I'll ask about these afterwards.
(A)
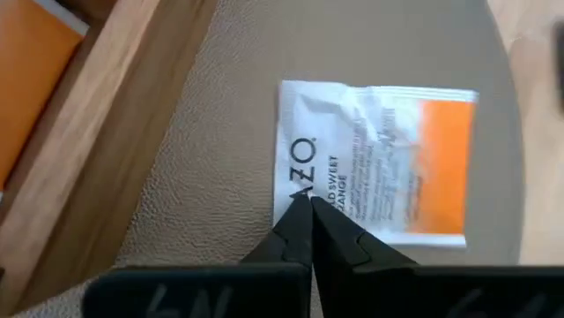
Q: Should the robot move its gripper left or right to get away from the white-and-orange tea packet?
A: left
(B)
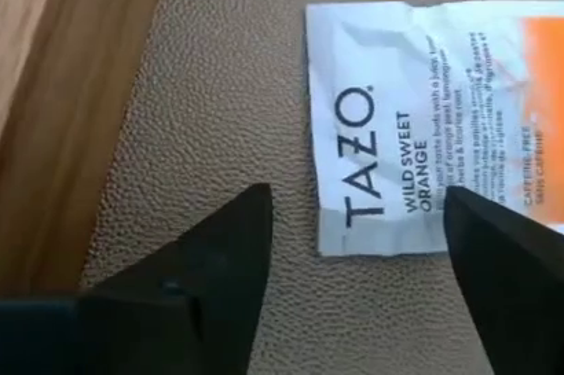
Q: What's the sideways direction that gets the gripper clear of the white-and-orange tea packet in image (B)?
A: left
